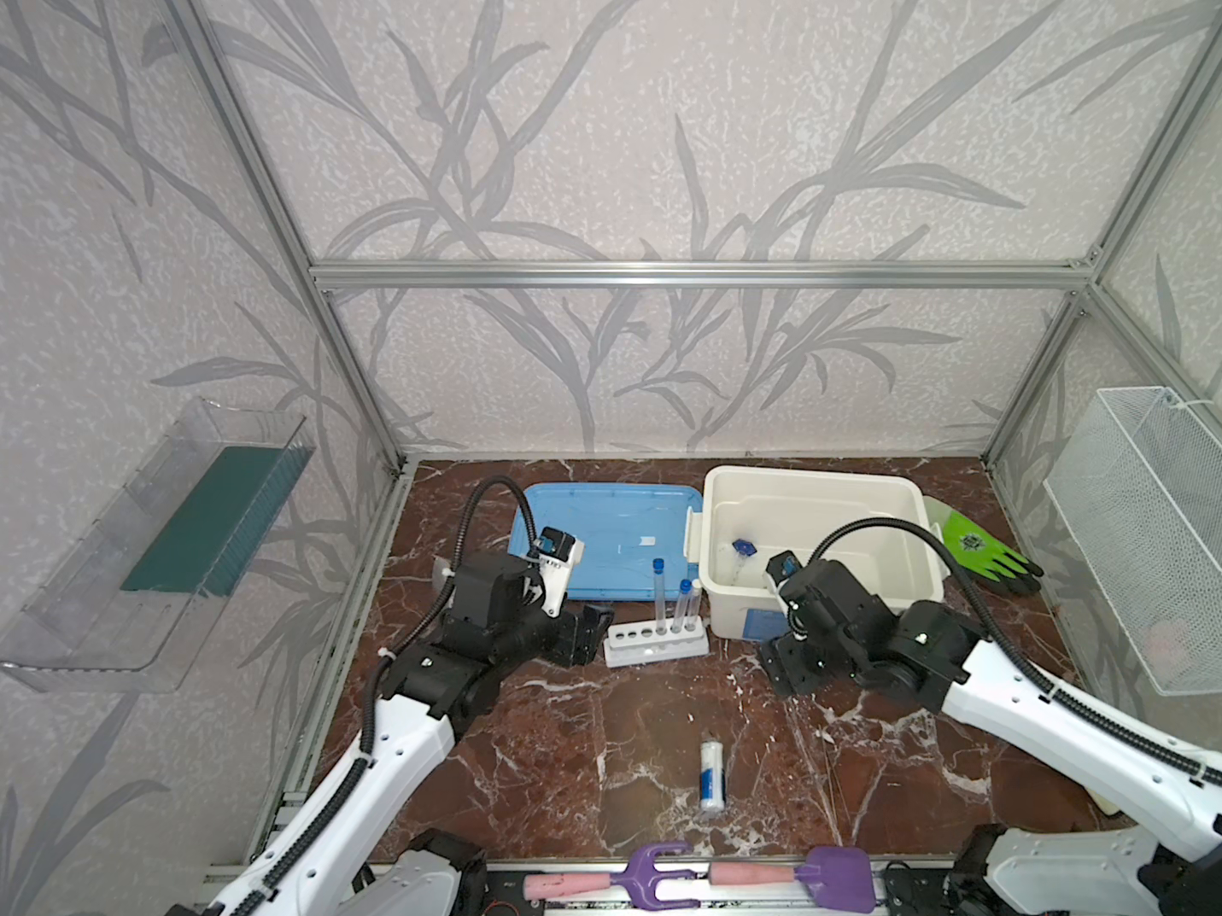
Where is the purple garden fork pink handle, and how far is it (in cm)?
(640, 877), 76.3 cm
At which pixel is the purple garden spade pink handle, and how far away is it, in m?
(839, 878), 0.775 m
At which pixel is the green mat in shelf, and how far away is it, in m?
(232, 508), 0.672 m
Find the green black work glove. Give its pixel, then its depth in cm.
(969, 545), 109.4 cm
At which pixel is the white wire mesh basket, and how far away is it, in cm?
(1198, 605), 78.4 cm
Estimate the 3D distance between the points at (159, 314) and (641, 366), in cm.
68.1
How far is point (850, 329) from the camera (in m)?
1.084
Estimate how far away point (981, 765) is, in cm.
87.1
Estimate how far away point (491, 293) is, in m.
1.020
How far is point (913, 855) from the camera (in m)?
0.800
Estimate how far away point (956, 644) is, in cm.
51.3
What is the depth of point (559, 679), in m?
0.947
